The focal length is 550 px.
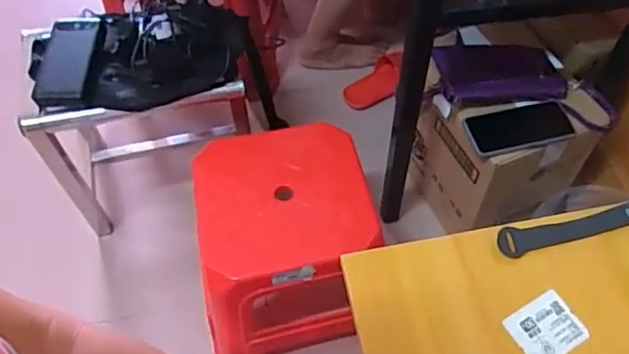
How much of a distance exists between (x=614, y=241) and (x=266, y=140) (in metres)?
0.521

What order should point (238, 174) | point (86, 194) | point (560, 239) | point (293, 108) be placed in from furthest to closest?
1. point (293, 108)
2. point (86, 194)
3. point (238, 174)
4. point (560, 239)

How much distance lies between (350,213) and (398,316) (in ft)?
1.130

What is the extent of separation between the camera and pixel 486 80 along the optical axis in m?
0.862

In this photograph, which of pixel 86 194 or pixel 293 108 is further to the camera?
pixel 293 108

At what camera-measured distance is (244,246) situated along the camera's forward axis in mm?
767

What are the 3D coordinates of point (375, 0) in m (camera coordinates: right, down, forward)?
(0.152, -0.425, 1.329)

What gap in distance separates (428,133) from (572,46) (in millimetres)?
296

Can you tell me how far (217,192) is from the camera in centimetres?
81.9

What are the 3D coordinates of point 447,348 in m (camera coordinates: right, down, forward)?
(0.108, 0.139, 0.431)

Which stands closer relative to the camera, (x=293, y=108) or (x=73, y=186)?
(x=73, y=186)

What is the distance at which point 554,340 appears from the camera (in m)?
0.432

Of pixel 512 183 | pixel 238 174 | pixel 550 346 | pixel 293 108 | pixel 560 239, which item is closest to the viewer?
pixel 550 346

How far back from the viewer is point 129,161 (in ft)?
3.650

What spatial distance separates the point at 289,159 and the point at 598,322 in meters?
0.496

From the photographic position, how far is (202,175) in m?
0.838

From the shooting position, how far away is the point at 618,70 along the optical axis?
0.890 m

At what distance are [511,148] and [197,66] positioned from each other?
1.611 ft

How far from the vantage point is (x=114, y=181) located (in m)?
1.120

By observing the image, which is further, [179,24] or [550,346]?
[179,24]

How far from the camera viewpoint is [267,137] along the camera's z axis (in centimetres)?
85.5

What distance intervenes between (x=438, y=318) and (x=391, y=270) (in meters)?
0.056

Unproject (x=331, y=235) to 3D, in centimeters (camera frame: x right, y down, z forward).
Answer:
(2.7, 8.3, 77.7)
